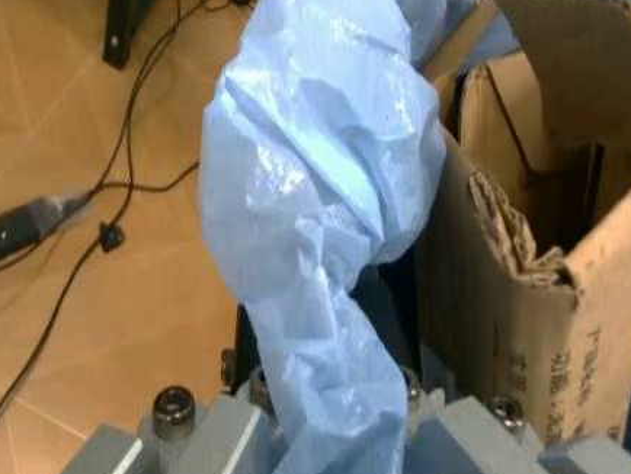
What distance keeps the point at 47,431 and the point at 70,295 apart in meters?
0.192

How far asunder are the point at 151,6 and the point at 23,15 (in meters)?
0.322

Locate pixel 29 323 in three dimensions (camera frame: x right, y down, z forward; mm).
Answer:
(-497, 113, 767)

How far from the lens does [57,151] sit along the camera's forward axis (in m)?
0.947

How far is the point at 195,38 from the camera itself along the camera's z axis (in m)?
1.301

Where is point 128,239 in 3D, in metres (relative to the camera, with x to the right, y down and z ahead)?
(-0.381, 0.003, 0.928)

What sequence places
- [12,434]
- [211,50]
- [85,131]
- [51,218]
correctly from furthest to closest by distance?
[211,50], [85,131], [51,218], [12,434]

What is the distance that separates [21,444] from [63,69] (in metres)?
0.666

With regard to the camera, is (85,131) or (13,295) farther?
(85,131)

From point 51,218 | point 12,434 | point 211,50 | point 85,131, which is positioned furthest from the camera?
point 211,50

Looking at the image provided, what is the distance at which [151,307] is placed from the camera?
34.71 inches

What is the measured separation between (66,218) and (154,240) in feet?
0.571

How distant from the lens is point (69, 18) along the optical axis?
1.137 metres

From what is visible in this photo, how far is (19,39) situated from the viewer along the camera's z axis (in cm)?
103.9

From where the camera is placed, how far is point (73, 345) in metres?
0.784

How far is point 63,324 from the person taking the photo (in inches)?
31.18

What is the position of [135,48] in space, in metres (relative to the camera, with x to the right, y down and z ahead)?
(-0.463, -0.363, 1.185)

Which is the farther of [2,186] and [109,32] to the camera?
[109,32]

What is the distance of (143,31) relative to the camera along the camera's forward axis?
4.023 ft

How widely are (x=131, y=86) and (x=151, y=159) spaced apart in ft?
0.584

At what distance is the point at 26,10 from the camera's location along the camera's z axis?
42.81 inches

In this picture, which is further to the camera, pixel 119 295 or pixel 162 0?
pixel 162 0

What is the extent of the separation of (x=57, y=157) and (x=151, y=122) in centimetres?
23.0
